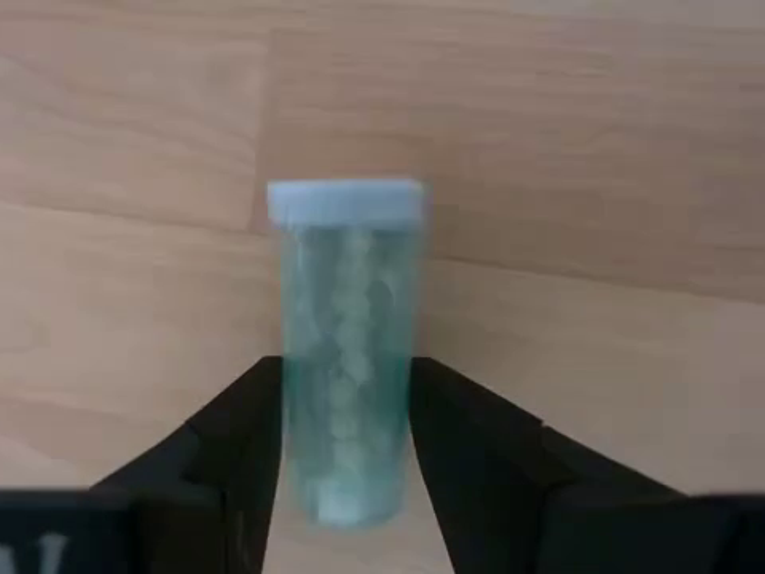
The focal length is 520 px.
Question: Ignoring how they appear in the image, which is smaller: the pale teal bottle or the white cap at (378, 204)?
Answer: The white cap

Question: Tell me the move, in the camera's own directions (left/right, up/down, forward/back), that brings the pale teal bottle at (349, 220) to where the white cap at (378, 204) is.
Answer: Right 0.5 cm, then up 0.3 cm, then back 0.0 cm

